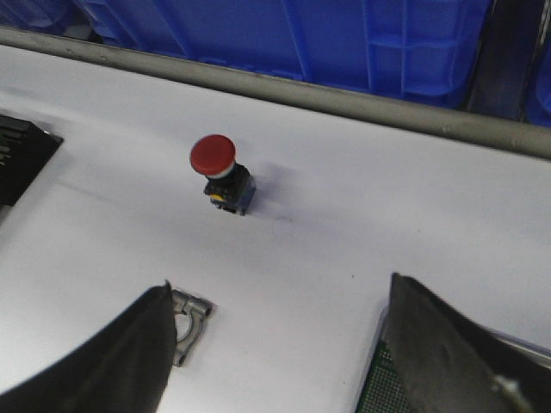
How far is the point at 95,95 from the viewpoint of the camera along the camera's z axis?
51.1cm

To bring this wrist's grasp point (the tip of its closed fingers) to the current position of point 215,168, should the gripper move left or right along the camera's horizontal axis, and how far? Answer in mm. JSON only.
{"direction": "left", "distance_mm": 48}

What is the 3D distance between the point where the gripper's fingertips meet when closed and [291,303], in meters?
0.234

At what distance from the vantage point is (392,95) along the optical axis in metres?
0.383

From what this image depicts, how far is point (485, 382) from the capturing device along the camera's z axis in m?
0.067

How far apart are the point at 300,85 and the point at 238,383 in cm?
26.8

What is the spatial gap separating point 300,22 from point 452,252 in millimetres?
220

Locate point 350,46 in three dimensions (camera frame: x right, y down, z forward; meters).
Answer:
(0.063, -0.121, 0.343)

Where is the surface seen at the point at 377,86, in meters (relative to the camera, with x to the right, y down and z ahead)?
(0.094, -0.099, 0.381)

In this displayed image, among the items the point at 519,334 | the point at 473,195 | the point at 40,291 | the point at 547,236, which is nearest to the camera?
the point at 519,334

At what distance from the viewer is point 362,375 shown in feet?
1.015

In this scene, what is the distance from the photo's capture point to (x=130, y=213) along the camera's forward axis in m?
0.418

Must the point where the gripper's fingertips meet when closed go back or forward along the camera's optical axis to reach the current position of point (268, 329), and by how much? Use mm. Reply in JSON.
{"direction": "forward", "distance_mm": 221}

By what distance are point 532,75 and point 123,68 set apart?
1.435 ft

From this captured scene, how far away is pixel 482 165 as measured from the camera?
1.211 feet

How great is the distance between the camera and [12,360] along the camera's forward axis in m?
0.367

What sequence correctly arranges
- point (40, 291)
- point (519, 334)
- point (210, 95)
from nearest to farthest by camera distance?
point (519, 334) → point (40, 291) → point (210, 95)

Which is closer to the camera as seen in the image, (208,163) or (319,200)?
(208,163)

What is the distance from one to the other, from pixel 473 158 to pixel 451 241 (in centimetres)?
8.2

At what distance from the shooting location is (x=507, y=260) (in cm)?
32.8

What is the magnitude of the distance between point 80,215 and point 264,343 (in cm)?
23.1

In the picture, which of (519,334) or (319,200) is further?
(319,200)

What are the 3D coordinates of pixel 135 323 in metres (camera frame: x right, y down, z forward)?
(-0.029, 0.027, 0.091)

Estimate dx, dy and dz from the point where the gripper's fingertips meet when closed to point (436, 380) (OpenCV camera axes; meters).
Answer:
(0.030, 0.006, -0.029)

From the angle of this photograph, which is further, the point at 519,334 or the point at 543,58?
the point at 543,58

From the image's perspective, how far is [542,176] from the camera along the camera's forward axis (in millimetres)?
354

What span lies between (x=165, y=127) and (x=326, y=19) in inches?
8.61
